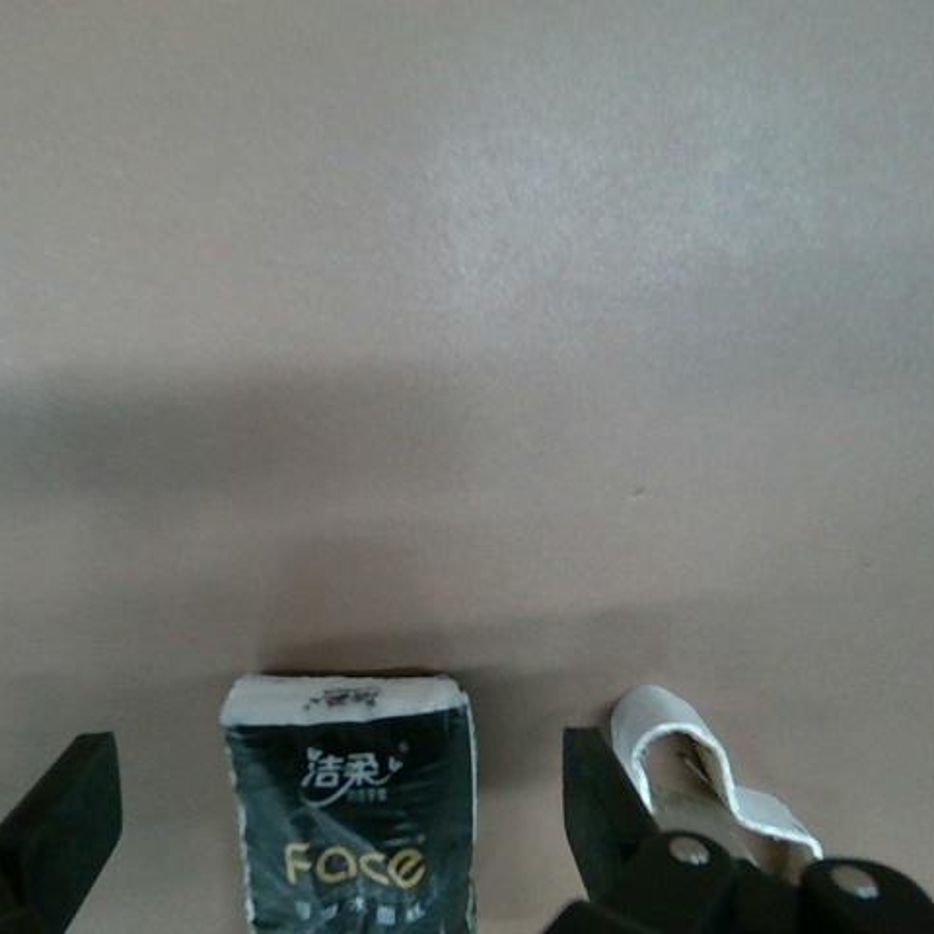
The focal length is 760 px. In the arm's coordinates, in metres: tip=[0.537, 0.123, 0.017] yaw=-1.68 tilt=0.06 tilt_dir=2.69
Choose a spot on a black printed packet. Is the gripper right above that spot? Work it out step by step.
Black printed packet: at (349, 818)
Going straight down, the gripper lands at: (342, 744)
Gap right in the image ≈ 0.002 m
Gap up in the image ≈ -0.011 m
Image right, in the arm's axes = (cos(yaw), sin(yaw)) = (cos(-1.68), sin(-1.68)) = (-0.109, -0.994)
Image up, in the arm's axes = (-sin(yaw), cos(yaw)) = (0.994, -0.109)
Move = gap right * image right + gap up * image up = 0.002 * (-0.109, -0.994) + (-0.011) * (0.994, -0.109) = (-0.011, -0.001) m
Target = tip + move = (0.537, 0.123) + (-0.011, -0.001) = (0.526, 0.122) m
Length of the move = sqrt((-0.011)^2 + (-0.001)^2) = 0.011 m
Lined up (within 0.02 m)? 0.011 < 0.02, so yes
